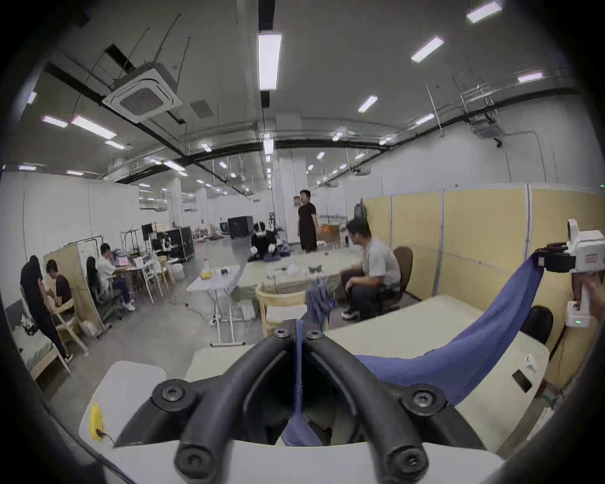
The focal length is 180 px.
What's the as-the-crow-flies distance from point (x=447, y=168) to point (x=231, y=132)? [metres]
Roughly 7.454 metres in a straight line.
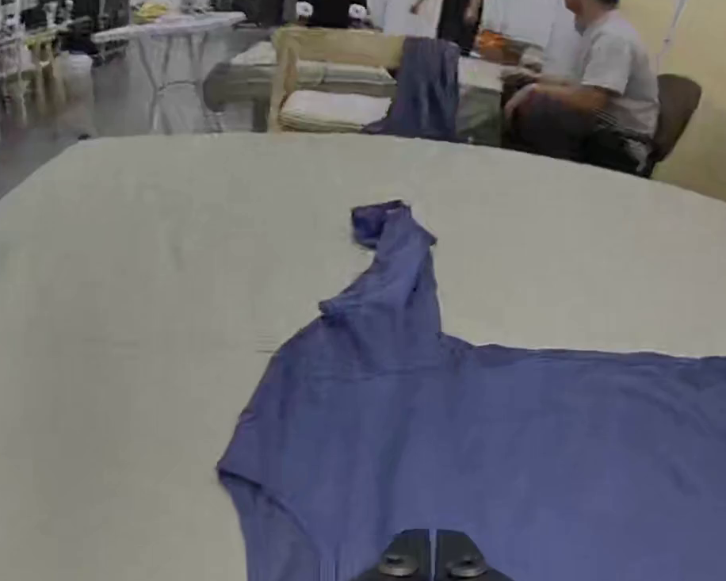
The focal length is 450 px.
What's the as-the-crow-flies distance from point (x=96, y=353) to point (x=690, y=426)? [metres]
Roughly 0.630 metres in a straight line.
